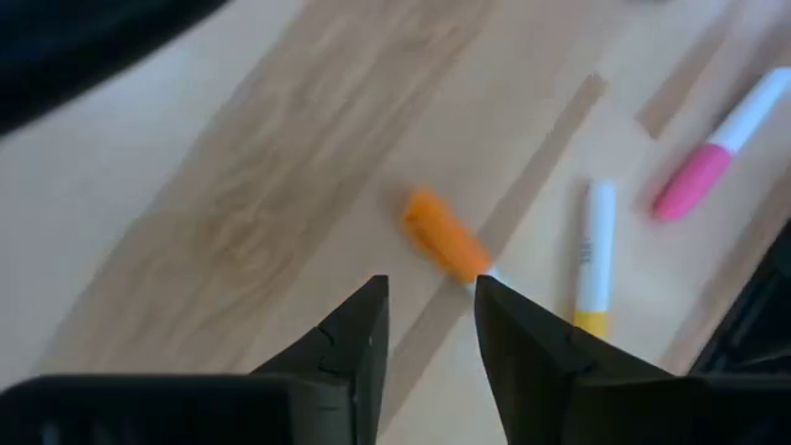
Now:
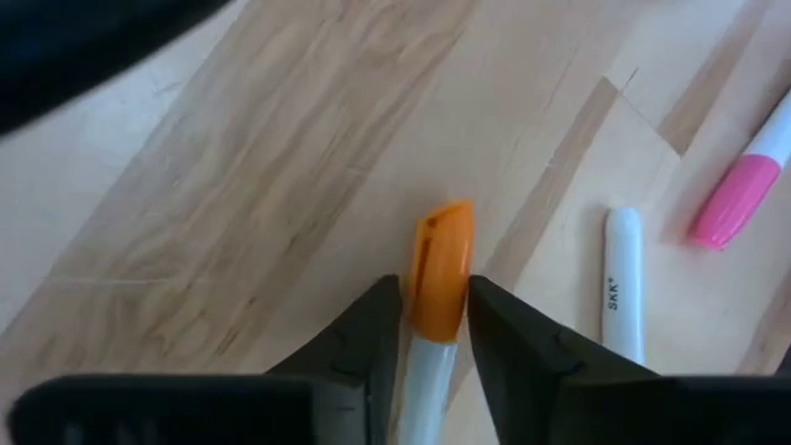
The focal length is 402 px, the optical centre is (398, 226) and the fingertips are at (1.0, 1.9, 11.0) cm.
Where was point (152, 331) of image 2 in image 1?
[226, 250]
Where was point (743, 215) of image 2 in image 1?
[697, 193]
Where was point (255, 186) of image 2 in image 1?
[304, 153]
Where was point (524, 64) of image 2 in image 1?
[528, 58]
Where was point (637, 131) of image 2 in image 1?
[618, 119]
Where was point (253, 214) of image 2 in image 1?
[304, 171]
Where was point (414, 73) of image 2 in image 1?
[437, 62]
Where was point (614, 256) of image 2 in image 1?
[591, 221]
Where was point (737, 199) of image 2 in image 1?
[694, 181]
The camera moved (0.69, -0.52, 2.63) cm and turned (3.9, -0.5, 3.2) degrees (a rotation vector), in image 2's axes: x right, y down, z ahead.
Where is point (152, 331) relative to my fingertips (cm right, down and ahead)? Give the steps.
Same point in image 1: (226, 250)
Lens distortion: small
Without the rotation = (226, 250) rotated by (-3.9, 0.5, -3.2) degrees = (231, 287)
Parallax in x = 231 − 152 = 79 px
Pixels from centre = 231 − 398 = -167 px
Depth = (focal length × move right − pixels from centre × move ahead) / parallax = (402 × 0.69 − (-167) × 2.63) / 79 = (277.38 − (-439.21)) / 79 = 716.59 / 79 = 9.1 cm
Right of the camera = (x − centre x) × depth / focal length = (152 − 398) × 9.1 / 402 = -5.6 cm
Down from the camera = (y − centre y) × depth / focal length = (331 − 226) × 9.1 / 402 = 2.4 cm
From the fingertips = (right, down, depth) − fingertips = (-5.6, 2.4, 9.1) − (1.0, 1.9, 11.0) = (-6.6, 0.5, -1.9) cm
Would closing now pinch that exact spot? no
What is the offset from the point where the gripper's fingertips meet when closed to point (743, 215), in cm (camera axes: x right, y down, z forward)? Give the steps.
Same point in image 1: (697, 193)
Lens distortion: small
Without the rotation = (697, 193) rotated by (-3.9, 0.5, -3.2) degrees = (700, 204)
Parallax in x = 700 − 743 = -43 px
Pixels from centre = 700 − 398 = 302 px
Depth = (focal length × move right − pixels from centre × move ahead) / parallax = (402 × 0.69 − 302 × 2.63) / (-43) = (277.38 − 794.26) / (-43) = -516.88 / (-43) = 12.0 cm
Right of the camera ≈ 10.5 cm
Down from the camera ≈ -0.3 cm
From the fingertips = (right, down, depth) − fingertips = (10.5, -0.3, 12.0) − (1.0, 1.9, 11.0) = (9.5, -2.2, 1.0) cm
Would closing now pinch that exact spot? no
